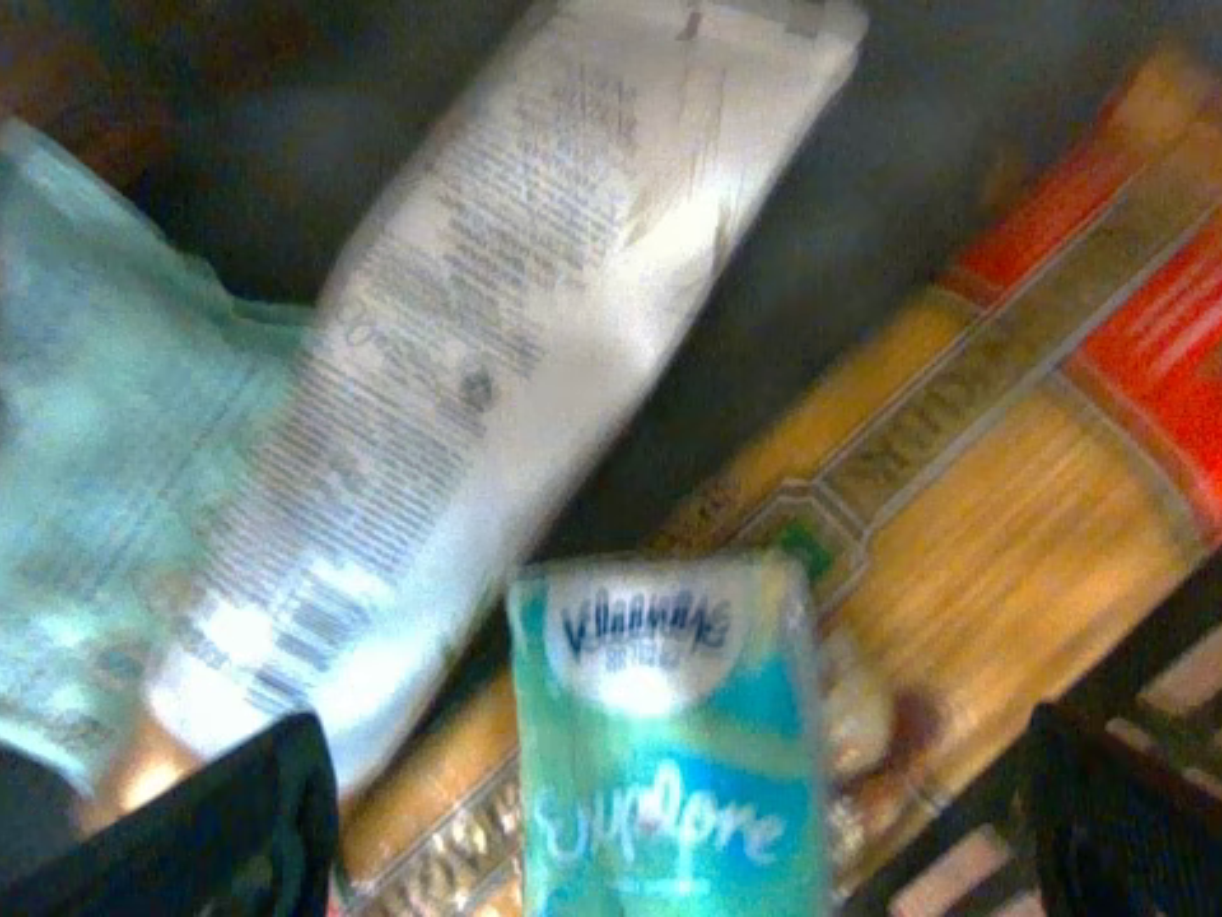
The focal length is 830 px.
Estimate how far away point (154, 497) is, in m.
0.165
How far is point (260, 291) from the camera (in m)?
0.194
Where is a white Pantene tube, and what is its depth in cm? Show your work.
Position in the image: (553, 230)
Endpoints: (342, 257), (611, 437)
Apparent size = sqrt((611 - 342)**2 + (437 - 257)**2) = 324 px
Actual size ~ 6.7 cm
Depth = focal length * actual size / apparent size = 830 * 6.7 / 324 = 17.2 cm
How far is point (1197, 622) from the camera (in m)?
0.168
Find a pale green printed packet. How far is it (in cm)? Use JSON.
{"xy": [31, 536], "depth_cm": 16.4}
